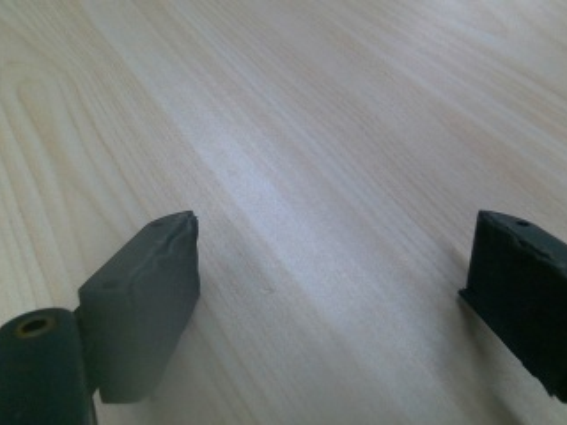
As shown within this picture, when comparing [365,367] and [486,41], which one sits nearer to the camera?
[365,367]

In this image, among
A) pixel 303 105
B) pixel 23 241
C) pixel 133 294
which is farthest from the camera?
pixel 303 105

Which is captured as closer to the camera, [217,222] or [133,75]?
[217,222]

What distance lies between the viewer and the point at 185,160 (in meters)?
0.13

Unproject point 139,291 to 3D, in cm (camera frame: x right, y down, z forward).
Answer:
(-2.4, 1.3, 6.5)

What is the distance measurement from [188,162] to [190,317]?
53 millimetres

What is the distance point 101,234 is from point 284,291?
0.06 m

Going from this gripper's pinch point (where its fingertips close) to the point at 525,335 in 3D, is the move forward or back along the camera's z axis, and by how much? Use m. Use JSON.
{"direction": "back", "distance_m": 0.041}

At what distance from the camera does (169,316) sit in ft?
0.26

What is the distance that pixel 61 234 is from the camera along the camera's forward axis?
11.9cm

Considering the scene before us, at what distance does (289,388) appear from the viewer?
95mm

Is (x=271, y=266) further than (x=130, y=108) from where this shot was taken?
No

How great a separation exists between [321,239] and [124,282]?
0.208ft

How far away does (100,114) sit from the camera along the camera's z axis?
14.2cm

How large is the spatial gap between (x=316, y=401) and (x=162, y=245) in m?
0.05

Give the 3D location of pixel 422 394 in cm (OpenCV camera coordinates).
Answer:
(3.4, 4.5, 9.3)

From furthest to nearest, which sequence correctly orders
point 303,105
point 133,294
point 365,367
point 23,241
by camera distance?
point 303,105, point 23,241, point 365,367, point 133,294

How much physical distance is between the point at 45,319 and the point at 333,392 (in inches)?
2.60

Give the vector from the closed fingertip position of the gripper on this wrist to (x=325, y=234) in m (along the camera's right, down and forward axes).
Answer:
(-0.001, -0.002, 0.004)

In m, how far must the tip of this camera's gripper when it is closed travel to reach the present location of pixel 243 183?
0.04

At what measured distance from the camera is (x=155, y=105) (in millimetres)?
143

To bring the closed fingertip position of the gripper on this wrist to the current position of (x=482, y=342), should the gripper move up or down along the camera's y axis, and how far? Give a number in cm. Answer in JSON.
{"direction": "down", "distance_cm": 2.6}

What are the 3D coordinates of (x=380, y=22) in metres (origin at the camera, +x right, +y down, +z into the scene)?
(0.041, -0.081, 0.162)

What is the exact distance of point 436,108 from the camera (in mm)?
137

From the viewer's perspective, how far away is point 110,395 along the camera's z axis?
0.07 metres

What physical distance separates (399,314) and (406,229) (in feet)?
0.09

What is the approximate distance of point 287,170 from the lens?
0.13 meters
